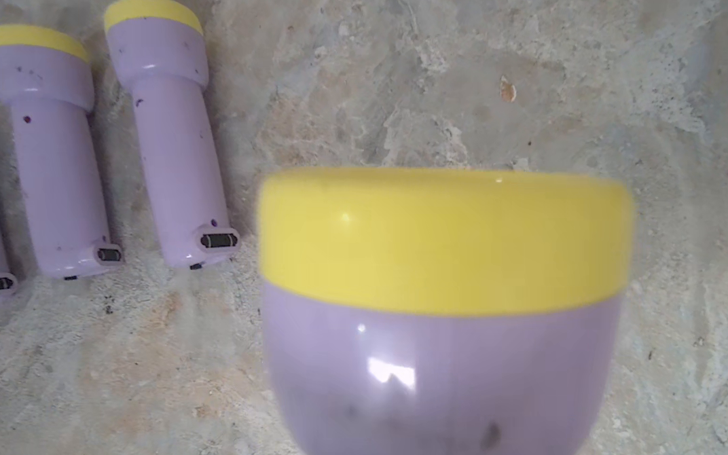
- nearer item, the spot at (724,180) vs the spot at (36,235): The spot at (724,180)
- the spot at (666,88) distance from viewpoint: 21.8 cm
- dist the spot at (666,88) to the spot at (36,64): 32.7 cm
- dist the spot at (36,235) to the spot at (164,116): 9.9 cm
- point-to-point distance the spot at (574,79)–the spot at (301,4): 15.5 cm
